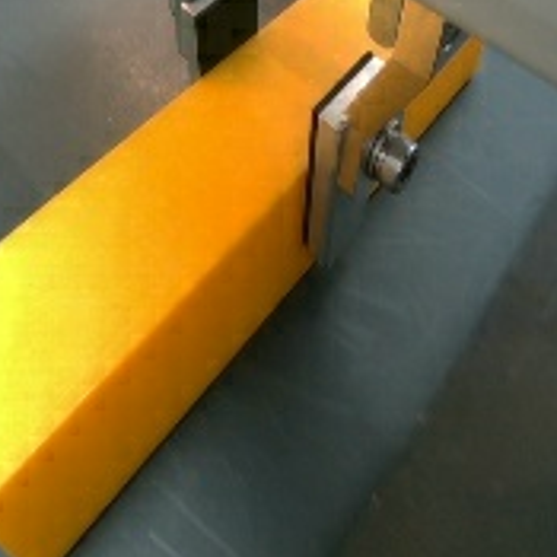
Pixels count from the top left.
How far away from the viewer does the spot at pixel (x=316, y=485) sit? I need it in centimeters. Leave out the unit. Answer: 12.7
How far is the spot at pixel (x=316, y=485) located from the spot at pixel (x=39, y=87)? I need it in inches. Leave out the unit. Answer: 5.6
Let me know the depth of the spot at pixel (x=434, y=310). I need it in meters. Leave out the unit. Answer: 0.154
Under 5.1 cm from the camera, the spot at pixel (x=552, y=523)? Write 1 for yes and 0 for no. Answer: 0
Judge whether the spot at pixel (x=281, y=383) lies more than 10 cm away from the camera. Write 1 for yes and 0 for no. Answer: 1
